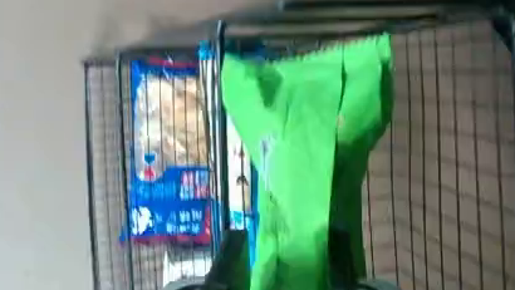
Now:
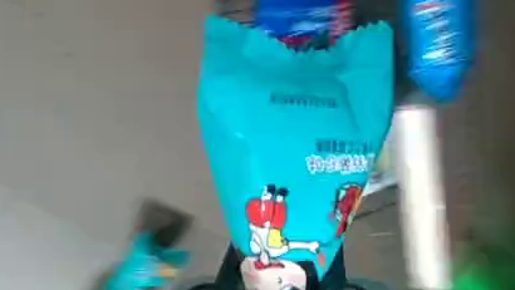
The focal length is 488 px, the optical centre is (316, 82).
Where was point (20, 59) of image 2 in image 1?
out of view
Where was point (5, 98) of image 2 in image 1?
out of view
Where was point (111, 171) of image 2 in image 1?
out of view
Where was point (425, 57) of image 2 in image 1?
out of view
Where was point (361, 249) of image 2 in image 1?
out of view
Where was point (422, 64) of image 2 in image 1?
out of view
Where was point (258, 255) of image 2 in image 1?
moved
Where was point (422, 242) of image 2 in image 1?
out of view
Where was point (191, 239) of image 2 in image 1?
out of view
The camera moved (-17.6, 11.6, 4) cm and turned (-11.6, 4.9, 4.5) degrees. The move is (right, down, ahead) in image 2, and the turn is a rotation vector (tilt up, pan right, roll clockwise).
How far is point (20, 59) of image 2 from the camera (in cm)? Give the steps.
Match in image 1: out of view, so can't triangulate
Depth by eye ≈ 41.7 cm
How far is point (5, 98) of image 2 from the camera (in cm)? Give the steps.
Match in image 1: out of view, so can't triangulate
Depth by eye ≈ 41.7 cm
